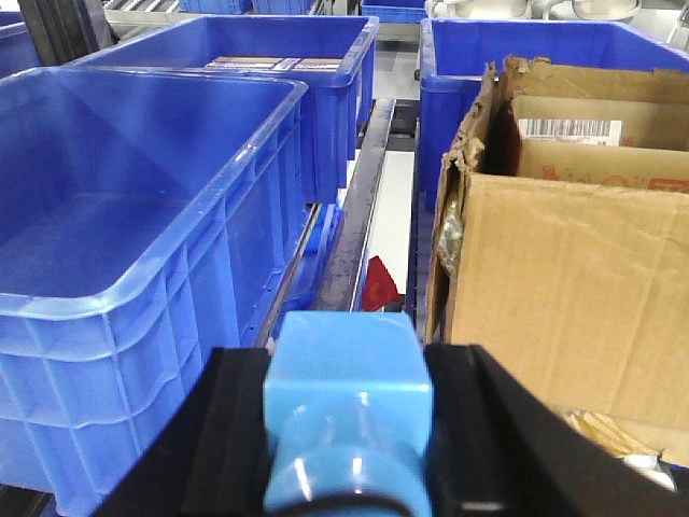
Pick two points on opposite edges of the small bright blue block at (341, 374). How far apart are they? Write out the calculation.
Physical span ≈ 2.8 cm
Edge pixels: (272, 365), (431, 387)
Apparent span = √((431 - 272)² + (387 - 365)²) = 161 px
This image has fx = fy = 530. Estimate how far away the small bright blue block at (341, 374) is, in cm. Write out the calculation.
Depth = focal length × physical span / apparent span = 530 × 2.8 / 161 = 9.2 cm
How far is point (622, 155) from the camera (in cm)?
43.2
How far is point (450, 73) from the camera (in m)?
1.086
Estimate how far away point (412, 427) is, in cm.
9.0
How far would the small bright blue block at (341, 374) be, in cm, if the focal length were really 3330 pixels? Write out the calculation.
Depth = focal length × physical span / apparent span = 3330 × 2.8 / 161 = 57.9 cm
